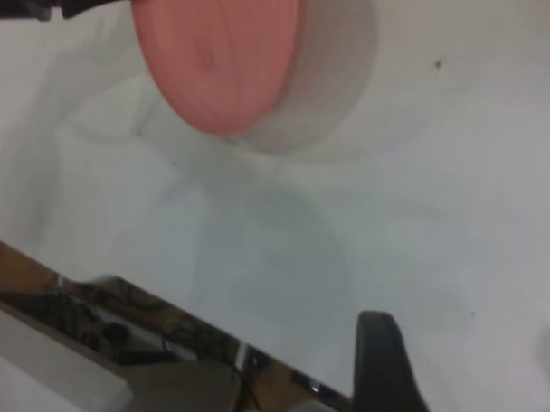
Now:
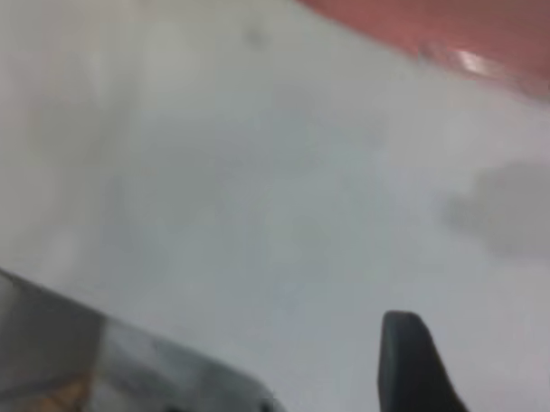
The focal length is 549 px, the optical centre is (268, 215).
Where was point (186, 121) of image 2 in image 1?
[361, 147]
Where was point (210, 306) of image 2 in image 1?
hidden
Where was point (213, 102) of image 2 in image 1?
[391, 128]
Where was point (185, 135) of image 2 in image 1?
[358, 159]
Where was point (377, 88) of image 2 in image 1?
out of view
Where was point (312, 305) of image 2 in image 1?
[488, 333]
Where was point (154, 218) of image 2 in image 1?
[316, 240]
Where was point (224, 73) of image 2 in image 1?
[404, 102]
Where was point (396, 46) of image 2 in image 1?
out of view
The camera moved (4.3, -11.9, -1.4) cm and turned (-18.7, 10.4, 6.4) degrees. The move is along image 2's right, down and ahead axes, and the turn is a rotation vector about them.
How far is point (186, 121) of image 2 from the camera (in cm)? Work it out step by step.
Match in image 1: (361, 147)
Lens distortion: small
Without the rotation = (361, 147) rotated by (18.7, -10.4, -6.4) degrees = (245, -53)
Shift in y = -53 - 121 = -174 px
Pixels from centre = -53 - 215 = -268 px
Depth = (focal length · move down - pixels from centre · move ahead) / shift = (549 · (-11.9) - (-268) · (-1.4)) / (-174) = (-6533.1 - 375.2) / (-174) = -6908.3 / (-174) = 39.7 cm
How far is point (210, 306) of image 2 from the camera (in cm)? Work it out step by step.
Match in image 1: hidden, so can't triangulate
Depth ≈ 41.4 cm
